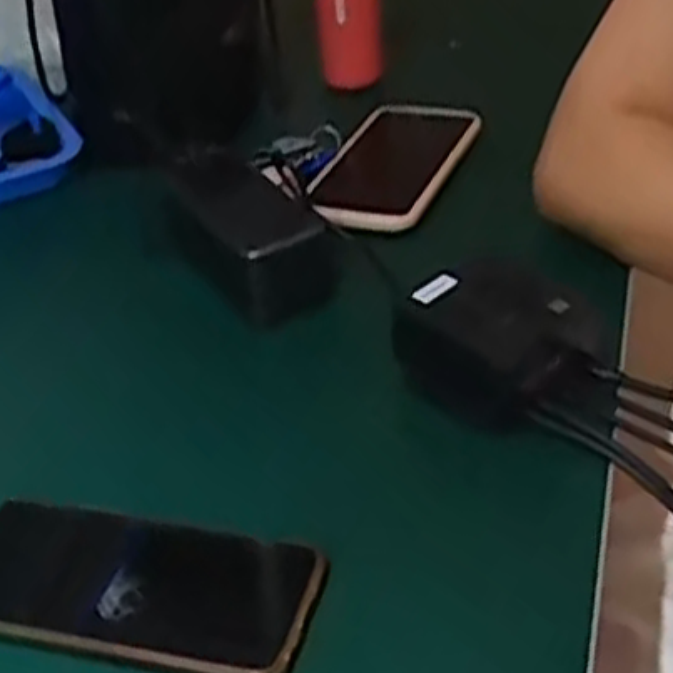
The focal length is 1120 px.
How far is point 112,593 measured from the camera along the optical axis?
109.9 cm

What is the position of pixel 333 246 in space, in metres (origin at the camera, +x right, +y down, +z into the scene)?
(-0.002, -0.051, 0.643)

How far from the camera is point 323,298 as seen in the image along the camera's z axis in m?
0.66

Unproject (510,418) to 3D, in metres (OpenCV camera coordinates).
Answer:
(0.085, 0.041, 0.553)

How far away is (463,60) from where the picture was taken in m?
0.89

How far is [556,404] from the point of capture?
0.55 m

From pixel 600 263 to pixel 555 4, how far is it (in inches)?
11.09

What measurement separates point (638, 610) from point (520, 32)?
445 mm

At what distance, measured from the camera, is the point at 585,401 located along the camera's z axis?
0.55 metres

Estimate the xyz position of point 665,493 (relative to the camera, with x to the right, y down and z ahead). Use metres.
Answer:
(0.155, 0.074, 0.530)

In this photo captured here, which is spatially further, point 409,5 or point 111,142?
point 409,5

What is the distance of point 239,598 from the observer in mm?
1089

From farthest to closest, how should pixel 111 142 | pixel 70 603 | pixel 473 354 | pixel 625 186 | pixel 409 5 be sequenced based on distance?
1. pixel 70 603
2. pixel 409 5
3. pixel 111 142
4. pixel 625 186
5. pixel 473 354

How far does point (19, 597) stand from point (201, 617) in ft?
0.60

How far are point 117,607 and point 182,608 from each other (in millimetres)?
66

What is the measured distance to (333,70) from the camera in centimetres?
89.5

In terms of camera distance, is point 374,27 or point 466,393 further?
point 374,27

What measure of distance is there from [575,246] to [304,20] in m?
0.39

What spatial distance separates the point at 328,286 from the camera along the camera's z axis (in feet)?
2.14

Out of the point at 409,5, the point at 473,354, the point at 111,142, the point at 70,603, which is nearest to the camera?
the point at 473,354

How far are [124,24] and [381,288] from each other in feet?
0.91

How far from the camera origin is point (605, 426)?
0.54m
